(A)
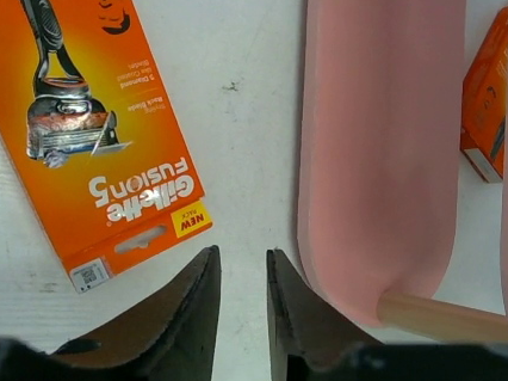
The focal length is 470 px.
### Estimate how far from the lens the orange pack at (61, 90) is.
26.9 cm

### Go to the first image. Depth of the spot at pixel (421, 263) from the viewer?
42.4 cm

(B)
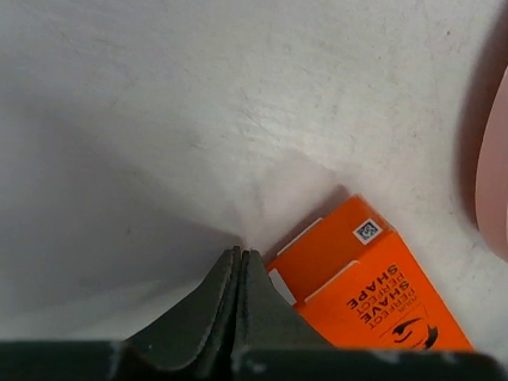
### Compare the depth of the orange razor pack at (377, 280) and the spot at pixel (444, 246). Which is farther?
the spot at pixel (444, 246)

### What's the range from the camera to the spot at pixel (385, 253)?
14.3 cm

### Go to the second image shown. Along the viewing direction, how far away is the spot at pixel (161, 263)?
14.1 cm

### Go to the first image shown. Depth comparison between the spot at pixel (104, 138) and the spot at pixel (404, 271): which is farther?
the spot at pixel (404, 271)

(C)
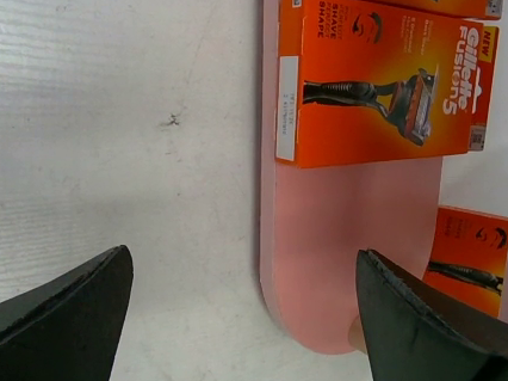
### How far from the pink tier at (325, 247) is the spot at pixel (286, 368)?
11.3 cm

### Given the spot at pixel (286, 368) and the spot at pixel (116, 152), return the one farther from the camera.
the spot at pixel (286, 368)

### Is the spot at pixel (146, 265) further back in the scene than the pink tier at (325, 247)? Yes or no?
no

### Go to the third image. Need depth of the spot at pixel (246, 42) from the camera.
30.1 cm

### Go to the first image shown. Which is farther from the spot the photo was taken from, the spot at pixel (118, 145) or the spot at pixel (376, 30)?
the spot at pixel (376, 30)

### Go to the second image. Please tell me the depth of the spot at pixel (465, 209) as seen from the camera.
20.4 cm

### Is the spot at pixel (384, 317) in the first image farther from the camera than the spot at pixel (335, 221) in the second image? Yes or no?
yes

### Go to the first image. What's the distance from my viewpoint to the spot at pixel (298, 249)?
37.1 cm

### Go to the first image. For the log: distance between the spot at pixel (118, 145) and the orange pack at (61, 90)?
4.4 cm

